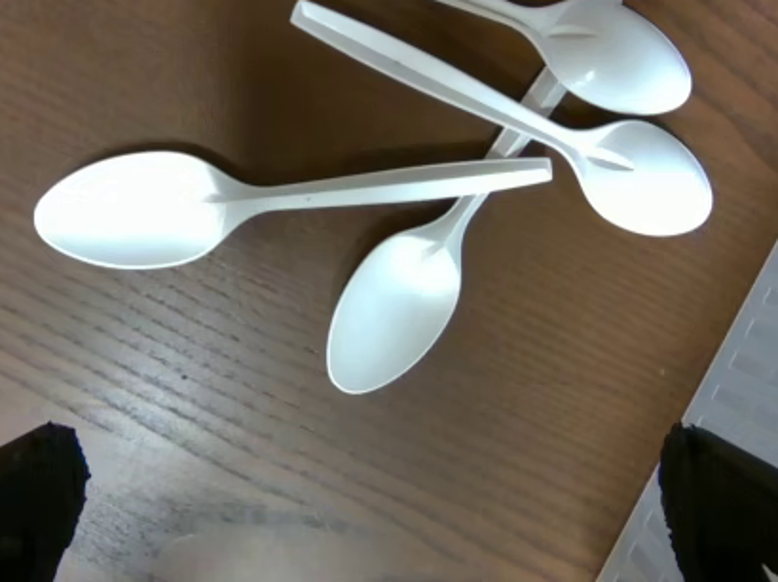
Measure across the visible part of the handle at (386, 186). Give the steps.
Actual span ~ 10.2 cm
Edges: (251, 200), (551, 170)
Apparent span = sqrt((551 - 251)**2 + (200 - 170)**2) = 301 px
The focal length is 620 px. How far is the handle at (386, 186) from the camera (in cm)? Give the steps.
Depth = focal length * actual span / apparent span = 620 * 10.2 / 301 = 21.0 cm
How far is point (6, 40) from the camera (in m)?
0.197
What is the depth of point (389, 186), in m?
0.206
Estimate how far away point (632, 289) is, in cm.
23.2
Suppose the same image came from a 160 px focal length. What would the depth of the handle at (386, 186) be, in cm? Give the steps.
Depth = focal length * actual span / apparent span = 160 * 10.2 / 301 = 5.4 cm
